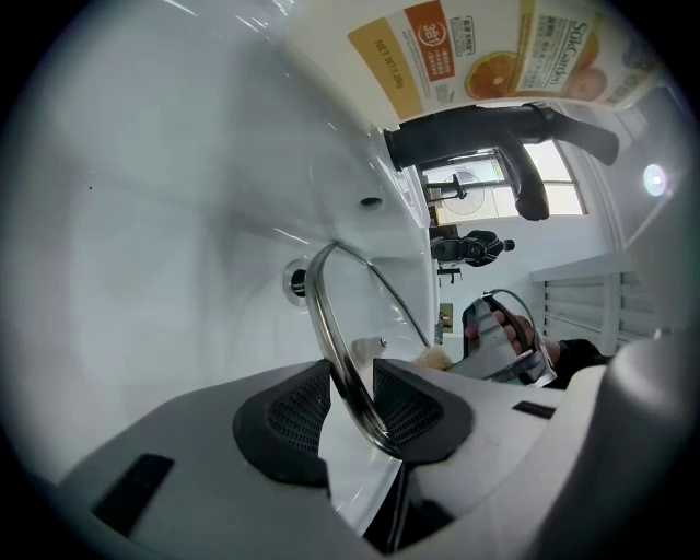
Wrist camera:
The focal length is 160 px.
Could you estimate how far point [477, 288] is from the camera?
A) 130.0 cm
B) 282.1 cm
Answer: B)
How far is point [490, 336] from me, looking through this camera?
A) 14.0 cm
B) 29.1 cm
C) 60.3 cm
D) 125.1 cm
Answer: A)
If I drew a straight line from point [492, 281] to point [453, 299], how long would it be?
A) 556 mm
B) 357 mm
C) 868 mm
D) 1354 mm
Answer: C)
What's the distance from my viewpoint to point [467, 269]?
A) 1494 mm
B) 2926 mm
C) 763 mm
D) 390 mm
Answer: B)
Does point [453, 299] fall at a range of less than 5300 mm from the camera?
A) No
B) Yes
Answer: B)
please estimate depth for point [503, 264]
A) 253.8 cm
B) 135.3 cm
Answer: A)
